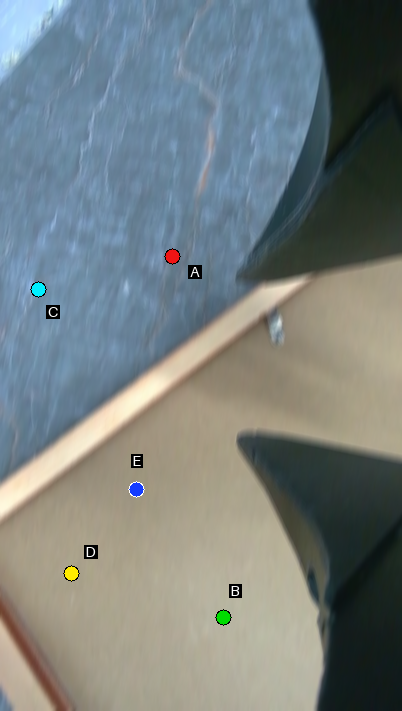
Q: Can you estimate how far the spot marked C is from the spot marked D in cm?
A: Straight line: 16.2 centimeters.
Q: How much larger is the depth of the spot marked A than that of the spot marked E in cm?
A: Roughly 3.2 centimeters.
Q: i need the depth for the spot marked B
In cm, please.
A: Estimated at 18.5 centimeters.
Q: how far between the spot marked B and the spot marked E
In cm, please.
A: Somewhere around 7.9 centimeters.
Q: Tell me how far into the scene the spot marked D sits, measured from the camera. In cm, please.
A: Somewhere near 18.7 centimeters.
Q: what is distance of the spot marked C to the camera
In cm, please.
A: 22.2 centimeters.
